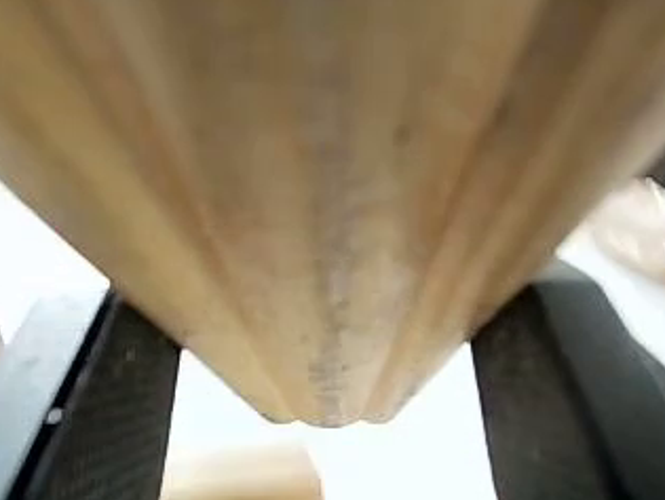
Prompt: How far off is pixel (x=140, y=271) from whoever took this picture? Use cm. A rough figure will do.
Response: 7

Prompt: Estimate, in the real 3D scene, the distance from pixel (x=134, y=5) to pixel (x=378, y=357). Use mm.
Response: 54

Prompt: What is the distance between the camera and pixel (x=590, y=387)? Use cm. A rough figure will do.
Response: 6

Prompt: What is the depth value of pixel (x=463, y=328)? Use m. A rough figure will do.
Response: 0.08

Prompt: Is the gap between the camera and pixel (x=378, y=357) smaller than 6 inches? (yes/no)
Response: yes

